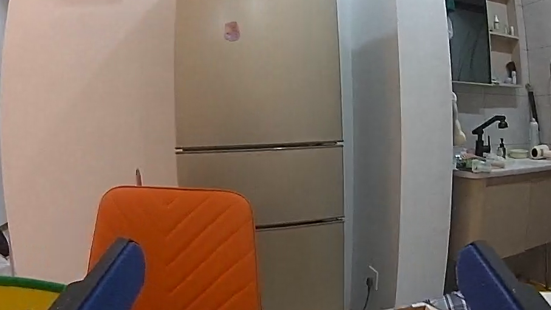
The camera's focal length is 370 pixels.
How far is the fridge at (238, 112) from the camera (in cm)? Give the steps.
True size ≈ 50.6 cm
Edge pixels: (176, 114), (340, 111)
Size in the image = √((340 − 176)² + (114 − 111)²) = 164 px
Distance from the camera = focal length × true size / size in the image = 370 × 50.6 / 164 = 114.2 cm
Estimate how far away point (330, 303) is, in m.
1.184
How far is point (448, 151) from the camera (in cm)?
136.7
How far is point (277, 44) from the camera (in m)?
1.130
